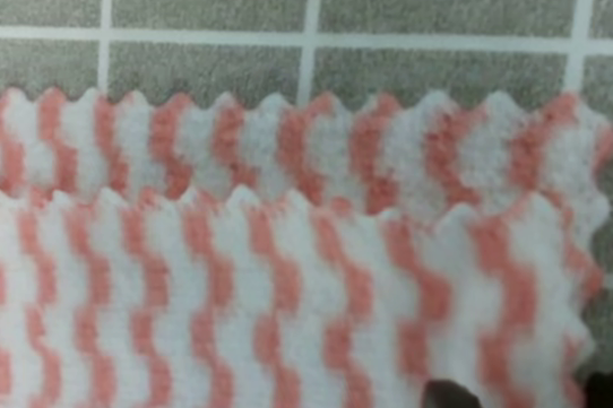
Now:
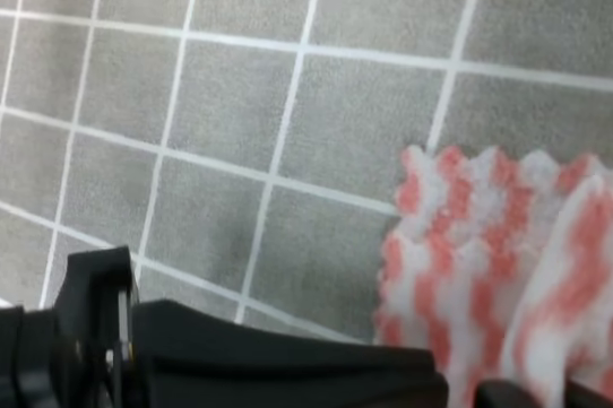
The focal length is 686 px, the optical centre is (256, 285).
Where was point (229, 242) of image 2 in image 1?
out of view
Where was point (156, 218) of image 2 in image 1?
out of view
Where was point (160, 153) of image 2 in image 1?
out of view
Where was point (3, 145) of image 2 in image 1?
out of view
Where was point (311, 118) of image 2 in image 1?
out of view
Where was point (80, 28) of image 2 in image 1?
out of view
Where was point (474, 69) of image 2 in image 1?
out of view
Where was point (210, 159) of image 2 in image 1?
out of view
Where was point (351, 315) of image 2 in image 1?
out of view
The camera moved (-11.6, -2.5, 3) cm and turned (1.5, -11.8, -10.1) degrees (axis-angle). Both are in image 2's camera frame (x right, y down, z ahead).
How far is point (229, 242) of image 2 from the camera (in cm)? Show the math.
Same point in image 1: out of view, so can't triangulate
Estimated depth ~ 22.2 cm
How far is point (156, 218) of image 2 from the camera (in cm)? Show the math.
Same point in image 1: out of view, so can't triangulate
Estimated depth ~ 24.0 cm
